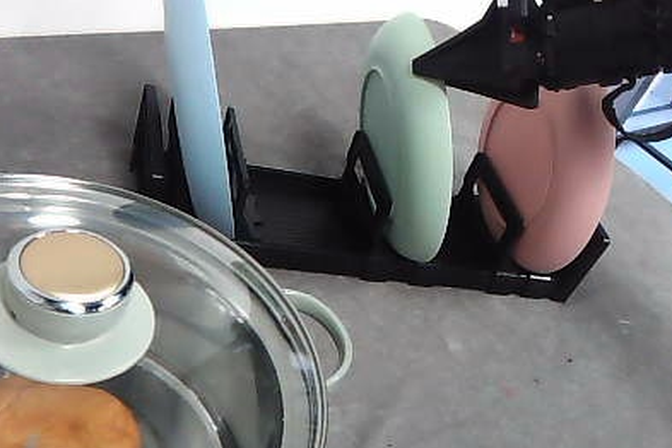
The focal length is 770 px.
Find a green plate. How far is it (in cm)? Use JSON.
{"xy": [404, 108], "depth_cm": 57.0}
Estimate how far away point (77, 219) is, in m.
0.415
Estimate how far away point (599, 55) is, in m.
0.493
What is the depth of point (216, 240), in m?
0.423
